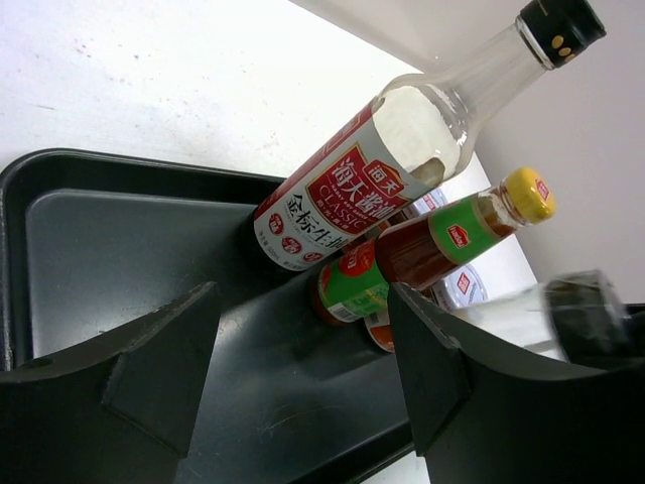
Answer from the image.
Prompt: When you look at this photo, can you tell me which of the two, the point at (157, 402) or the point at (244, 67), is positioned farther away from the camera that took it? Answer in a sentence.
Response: The farther one is the point at (244, 67).

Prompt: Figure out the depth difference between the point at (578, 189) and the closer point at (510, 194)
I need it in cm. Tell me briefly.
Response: By about 46.5 centimetres.

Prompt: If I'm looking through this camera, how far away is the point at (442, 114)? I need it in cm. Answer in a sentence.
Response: Its depth is about 20.3 centimetres.

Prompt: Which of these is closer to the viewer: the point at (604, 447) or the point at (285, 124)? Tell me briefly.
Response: Going with the point at (604, 447).

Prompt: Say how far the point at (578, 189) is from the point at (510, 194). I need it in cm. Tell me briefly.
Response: About 59.0 centimetres, straight-line.

